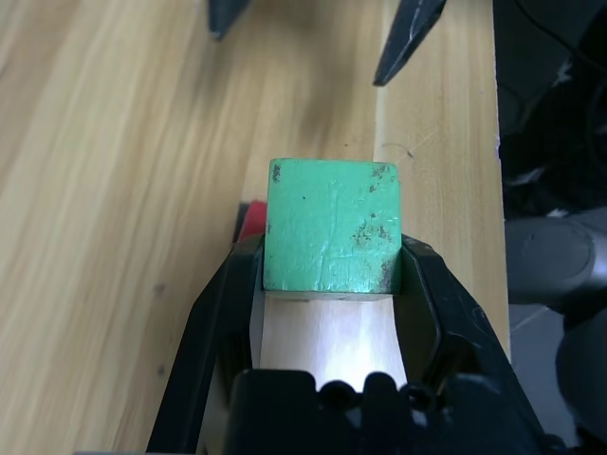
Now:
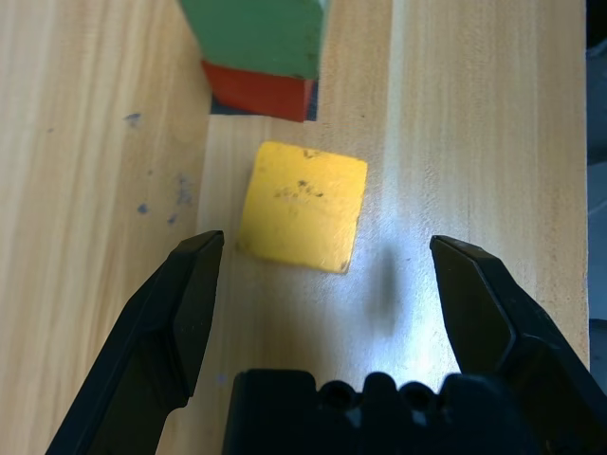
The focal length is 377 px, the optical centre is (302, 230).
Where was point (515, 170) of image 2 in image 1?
hidden
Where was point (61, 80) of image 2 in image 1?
[112, 247]
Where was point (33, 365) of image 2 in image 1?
out of view
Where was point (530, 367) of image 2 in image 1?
on the gripper
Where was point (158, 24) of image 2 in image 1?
[198, 208]
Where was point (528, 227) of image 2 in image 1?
hidden
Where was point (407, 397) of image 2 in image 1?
on the gripper
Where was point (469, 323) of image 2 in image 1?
on the gripper
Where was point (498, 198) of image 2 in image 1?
hidden
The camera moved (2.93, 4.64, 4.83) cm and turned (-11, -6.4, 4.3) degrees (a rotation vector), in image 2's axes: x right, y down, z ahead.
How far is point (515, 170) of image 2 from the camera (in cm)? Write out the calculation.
Same point in image 1: hidden, so can't triangulate
Depth by eye ≈ 16.8 cm
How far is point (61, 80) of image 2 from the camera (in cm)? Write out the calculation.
Same point in image 1: (112, 247)
Lens distortion: small
With the camera's turn undone = (112, 247) rotated by (11, 6.4, -4.3) degrees = (160, 187)
Disparity in y = 187 − 80 = 107 px
Pixels from centre = 187 − 230 = -43 px
Depth = (focal length × move down − pixels from centre × move ahead) / disparity = (377 × 4.64 − (-43) × 4.83) / 107 = (1749.28 − (-207.69)) / 107 = 1956.97 / 107 = 18.3 cm
